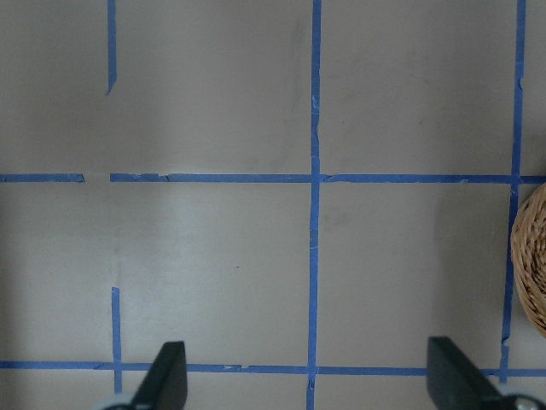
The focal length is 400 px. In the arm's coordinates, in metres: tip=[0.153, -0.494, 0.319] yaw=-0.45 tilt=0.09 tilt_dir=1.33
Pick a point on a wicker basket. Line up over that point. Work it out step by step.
Wicker basket: pixel (531, 265)
Going straight down, the gripper lands at: (292, 250)
Error right in the picture ≈ 0.243 m
Error up in the picture ≈ -0.010 m
Picture right, in the arm's axes = (cos(yaw), sin(yaw)) = (cos(-0.45), sin(-0.45)) = (0.900, -0.435)
Picture up, in the arm's axes = (-sin(yaw), cos(yaw)) = (0.435, 0.900)
Move = error right × picture right + error up × picture up = 0.243 × (0.900, -0.435) + (-0.010) × (0.435, 0.900) = (0.214, -0.115) m
Goal = tip + move = (0.153, -0.494) + (0.214, -0.115) = (0.367, -0.609) m
Distance to move = √(0.214² + (-0.115)²) = 0.243 m
Lined up to begin with (within 0.02 m)? 0.243 ≥ 0.02, so no
